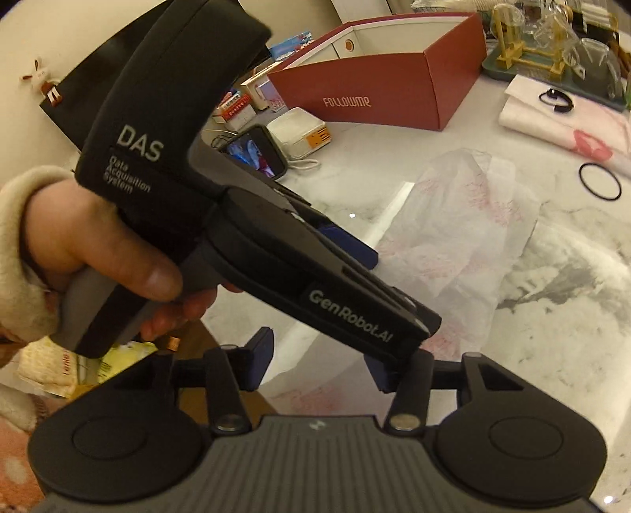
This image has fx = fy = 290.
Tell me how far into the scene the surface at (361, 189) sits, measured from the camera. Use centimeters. 31.0 cm.
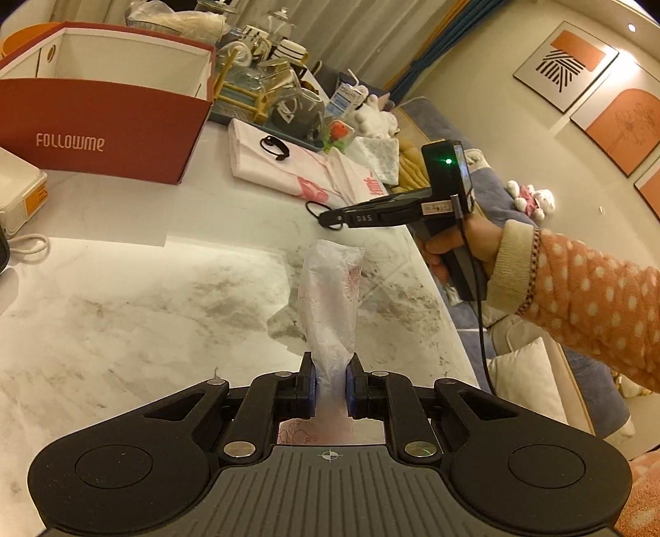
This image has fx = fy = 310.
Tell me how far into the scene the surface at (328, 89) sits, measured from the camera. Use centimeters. 167.3 cm.
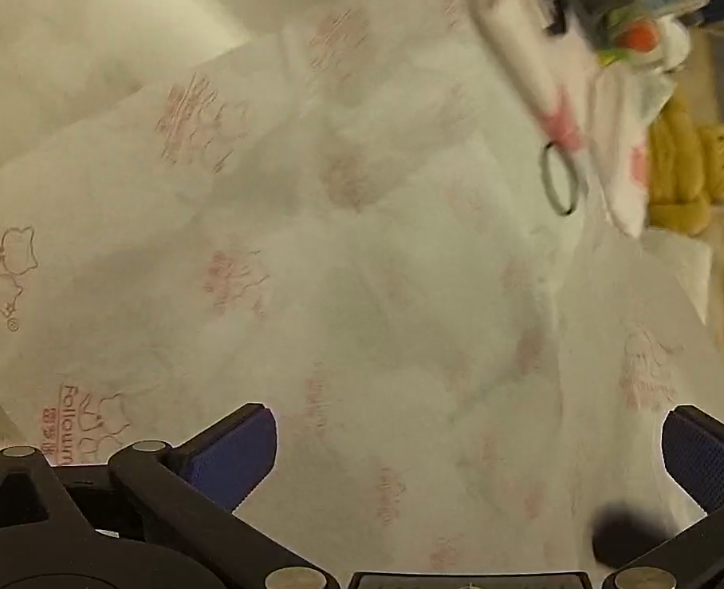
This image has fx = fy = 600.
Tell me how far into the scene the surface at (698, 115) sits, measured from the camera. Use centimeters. 159.9 cm.
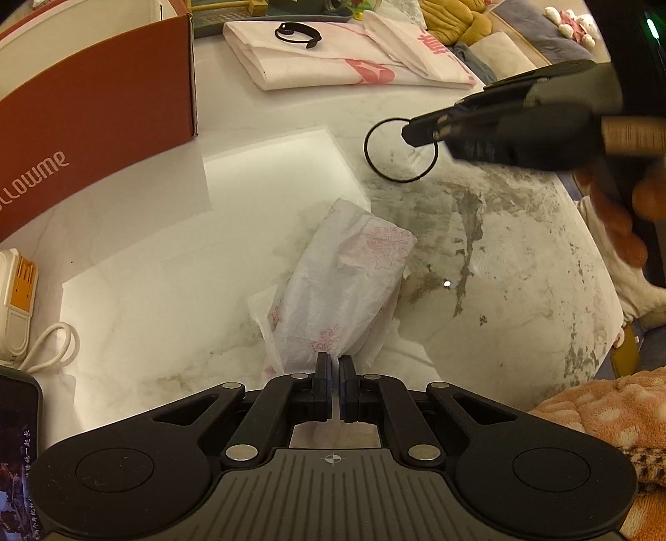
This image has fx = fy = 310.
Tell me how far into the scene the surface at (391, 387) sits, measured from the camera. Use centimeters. 9.5 cm.
